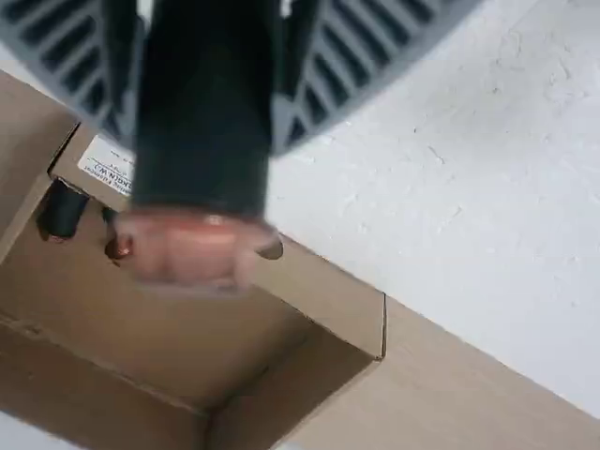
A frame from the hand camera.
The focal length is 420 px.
From where the picture was taken, point (178, 108) is about 5.8 centimeters away.
The camera sees point (205, 177) at a depth of 5.6 centimeters.
Point (178, 108) and point (205, 177) are 1.1 centimeters apart.
